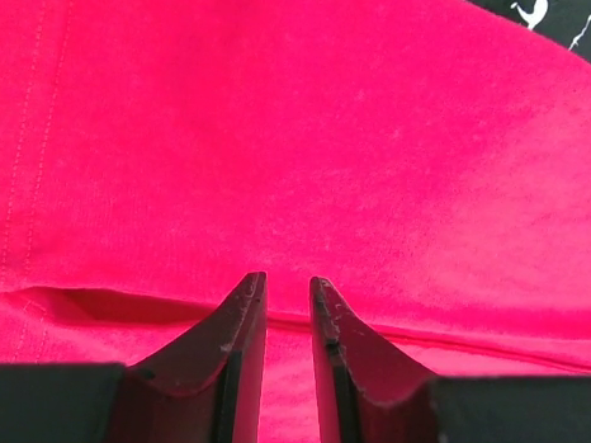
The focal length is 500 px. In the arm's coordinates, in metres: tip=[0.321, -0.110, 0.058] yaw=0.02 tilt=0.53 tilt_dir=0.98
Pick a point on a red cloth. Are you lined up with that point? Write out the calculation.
Red cloth: pixel (198, 100)
Spot straight below the gripper: (252, 225)
Gap right in the image: about -0.017 m
Gap up in the image: about 0.047 m
Image right, in the arm's axes = (cos(yaw), sin(yaw)) = (cos(0.02), sin(0.02)) = (1.000, 0.020)
Image up, in the arm's axes = (-sin(yaw), cos(yaw)) = (-0.020, 1.000)
Move = gap right * image right + gap up * image up = -0.017 * (1.000, 0.020) + 0.047 * (-0.020, 1.000) = (-0.018, 0.047) m
New position = tip + move = (0.321, -0.110) + (-0.018, 0.047) = (0.303, -0.063) m
Length of the move = sqrt((-0.018)^2 + 0.047^2) = 0.050 m
Lined up (within 0.02 m)? 0.050 >= 0.02, so no
